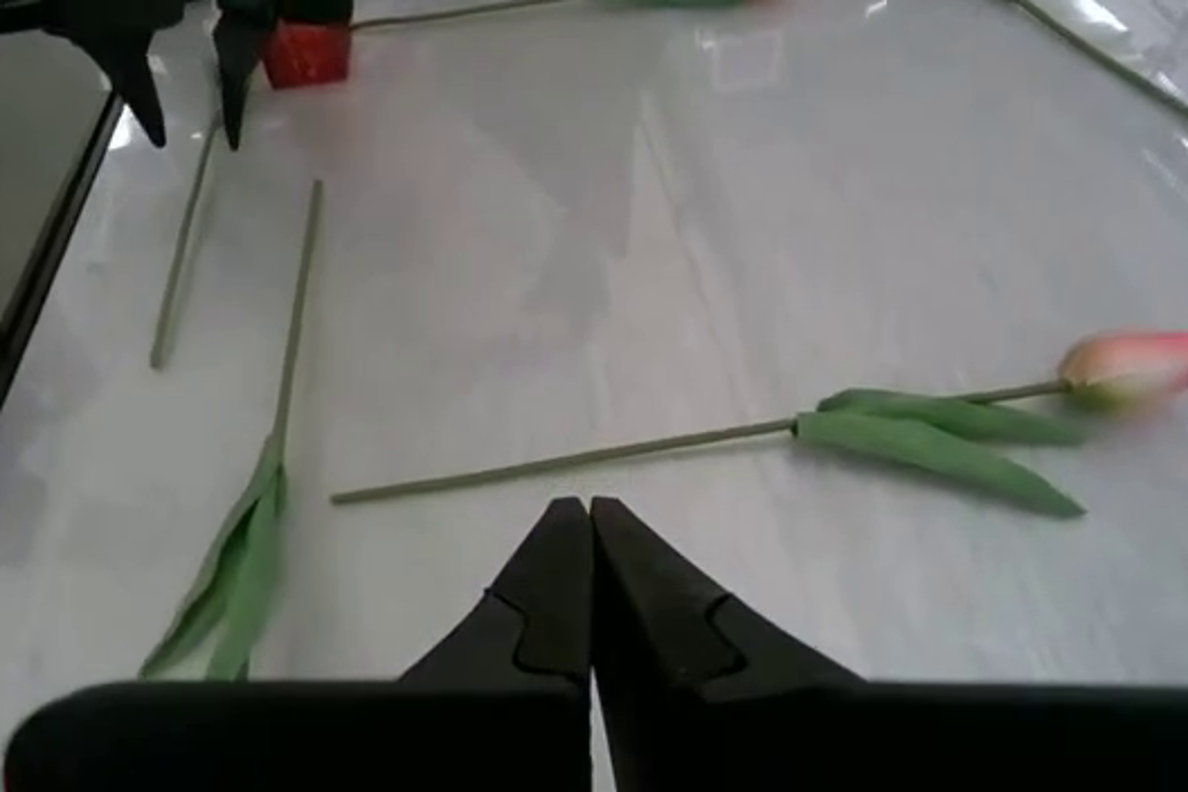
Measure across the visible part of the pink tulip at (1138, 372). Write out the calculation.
Real span ≈ 2.9 cm
Edges: (1138, 331), (1138, 410)
Apparent span = 410 - 331 = 79 px
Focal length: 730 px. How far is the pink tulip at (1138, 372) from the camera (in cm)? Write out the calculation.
Distance = focal length × real span / apparent span = 730 × 2.9 / 79 = 26.8 cm
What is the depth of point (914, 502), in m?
0.266
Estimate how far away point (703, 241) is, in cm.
35.4
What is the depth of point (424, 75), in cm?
46.7
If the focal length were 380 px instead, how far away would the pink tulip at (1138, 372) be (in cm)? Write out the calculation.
Distance = focal length × real span / apparent span = 380 × 2.9 / 79 = 13.9 cm
